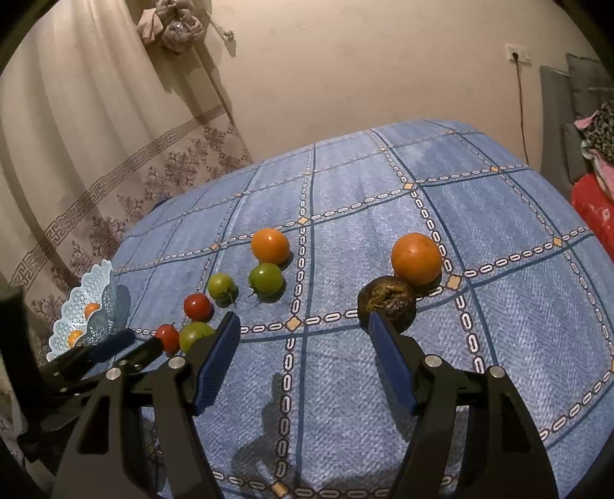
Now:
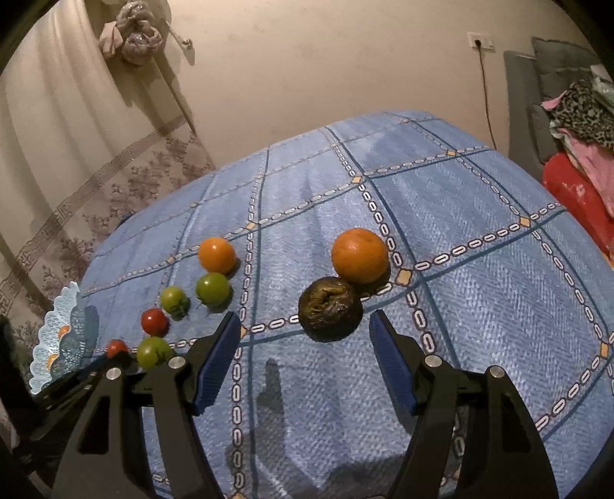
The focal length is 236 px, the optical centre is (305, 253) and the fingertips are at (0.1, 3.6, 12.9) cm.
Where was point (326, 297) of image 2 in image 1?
[389, 295]
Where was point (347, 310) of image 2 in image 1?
[407, 308]
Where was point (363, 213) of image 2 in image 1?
[416, 219]
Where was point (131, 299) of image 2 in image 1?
[169, 283]
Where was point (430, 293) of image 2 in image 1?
[477, 299]
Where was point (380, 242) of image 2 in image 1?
[435, 248]
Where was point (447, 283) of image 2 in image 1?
[490, 291]
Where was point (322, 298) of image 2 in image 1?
[384, 295]
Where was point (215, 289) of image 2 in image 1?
[269, 280]
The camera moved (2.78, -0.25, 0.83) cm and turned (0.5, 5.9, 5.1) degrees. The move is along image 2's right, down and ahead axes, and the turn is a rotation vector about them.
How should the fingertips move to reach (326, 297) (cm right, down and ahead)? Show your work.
Match in image 1: (389, 295)
Lens distortion: too large to triangulate
Estimated depth: about 13.9 cm
Right of the camera = (x - centre x) * depth / focal length = (326 - 305) * 13.9 / 236 = 1.2 cm
Down from the camera = (y - centre y) * depth / focal length = (297 - 253) * 13.9 / 236 = 2.6 cm
Offset = (right, down, depth) - fingertips = (1.2, 2.6, 13.9) - (0.1, 3.6, 12.9) = (1.1, -1.0, 1.0) cm
If I closed now, would that point be between the fingertips? maybe
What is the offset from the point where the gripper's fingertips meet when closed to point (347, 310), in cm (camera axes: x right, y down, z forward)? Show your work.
Match in image 1: (407, 308)
Lens distortion: too large to triangulate
Estimated depth: about 13.5 cm
Right of the camera: about 2.5 cm
Down from the camera: about 3.4 cm
Offset = (right, down, depth) - fingertips = (2.5, 3.4, 13.5) - (0.1, 3.6, 12.9) = (2.4, -0.2, 0.6) cm
If I closed now, would that point be between the fingertips? maybe
